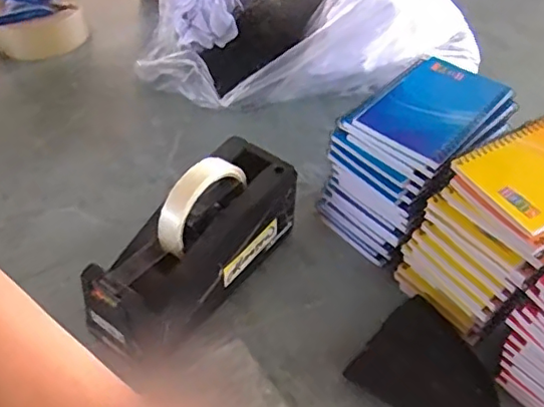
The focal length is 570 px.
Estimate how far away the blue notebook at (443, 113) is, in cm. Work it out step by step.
Edge pixels: (353, 123), (513, 93)
True span ~ 14.0 cm
Span in pixels = sqrt((513 - 353)**2 + (123 - 93)**2) = 163 px
Distance = focal length * true span / span in pixels = 570 * 14.0 / 163 = 49.0 cm
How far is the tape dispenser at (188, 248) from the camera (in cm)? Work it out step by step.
Edge pixels: (98, 339), (284, 160)
True span ~ 21.8 cm
Span in pixels = sqrt((284 - 98)**2 + (339 - 160)**2) = 258 px
Distance = focal length * true span / span in pixels = 570 * 21.8 / 258 = 48.2 cm
